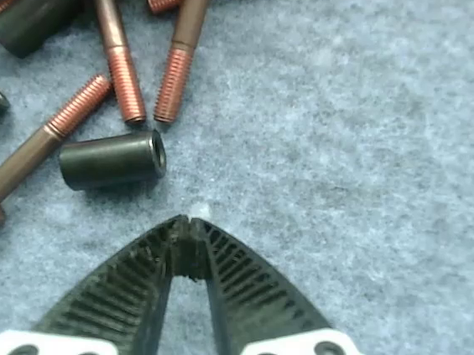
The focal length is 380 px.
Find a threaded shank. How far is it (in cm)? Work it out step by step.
Position in the image: (86, 99)
Edge pixels: (55, 130), (106, 79)
Size in pixels = √((106 − 55)² + (130 − 79)²) = 72 px
Real size ≈ 2.7 cm
Depth = focal length × real size ÷ size in pixels = 380 × 2.7 ÷ 72 = 14.2 cm
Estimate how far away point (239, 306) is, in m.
0.087
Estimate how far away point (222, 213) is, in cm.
13.9
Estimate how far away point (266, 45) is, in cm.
14.7
